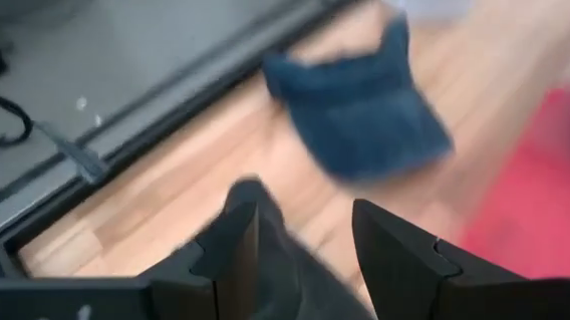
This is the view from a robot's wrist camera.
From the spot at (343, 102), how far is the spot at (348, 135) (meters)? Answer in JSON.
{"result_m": 0.036}

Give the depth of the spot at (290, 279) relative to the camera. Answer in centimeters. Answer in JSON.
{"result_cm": 24.6}

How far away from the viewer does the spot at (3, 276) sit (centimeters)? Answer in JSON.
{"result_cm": 28.5}

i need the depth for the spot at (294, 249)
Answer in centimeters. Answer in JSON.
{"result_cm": 28.0}

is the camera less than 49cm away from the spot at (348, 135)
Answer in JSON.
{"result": true}

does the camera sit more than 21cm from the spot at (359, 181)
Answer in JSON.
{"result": true}

